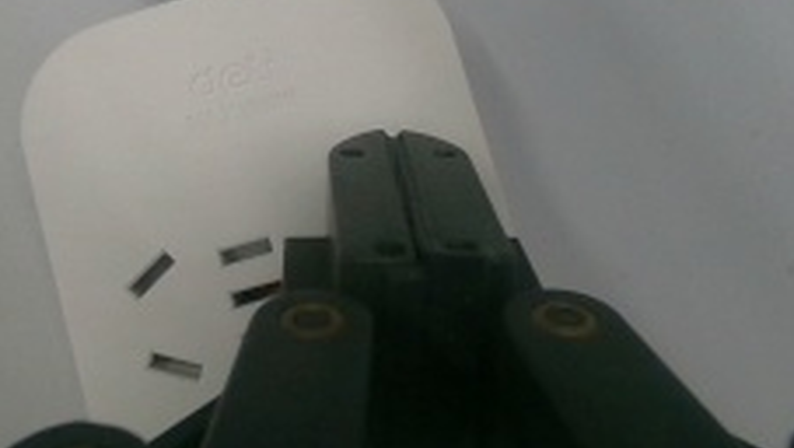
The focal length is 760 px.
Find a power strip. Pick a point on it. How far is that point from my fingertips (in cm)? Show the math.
Where the fingertips would meet: pixel (369, 205), depth ≈ 11.2 cm
Power strip: pixel (232, 103), depth ≈ 10.8 cm
Ahead = object depth - fingertip depth = 10.8 - 11.2 = -0.4 cm
Right of the fingertips ≈ -2.0 cm
Down from the fingertips ≈ -1.5 cm
Straight-line distance = √(ahead² + right² + down²) = √((-0.4)² + (-2.0)² + (-1.5)²) = 2.5 cm
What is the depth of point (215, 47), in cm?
10.9
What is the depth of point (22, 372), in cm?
13.7
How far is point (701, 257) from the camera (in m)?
0.14
